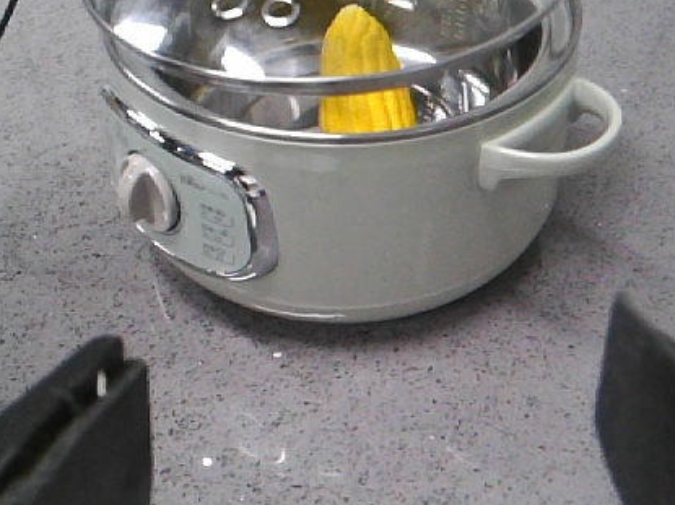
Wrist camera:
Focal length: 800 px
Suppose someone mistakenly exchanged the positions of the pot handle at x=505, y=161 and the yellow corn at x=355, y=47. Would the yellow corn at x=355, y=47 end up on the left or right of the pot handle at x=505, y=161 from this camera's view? Right
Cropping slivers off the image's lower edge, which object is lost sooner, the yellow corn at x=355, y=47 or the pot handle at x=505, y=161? The pot handle
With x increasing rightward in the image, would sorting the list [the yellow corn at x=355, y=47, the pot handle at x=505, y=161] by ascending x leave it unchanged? Yes
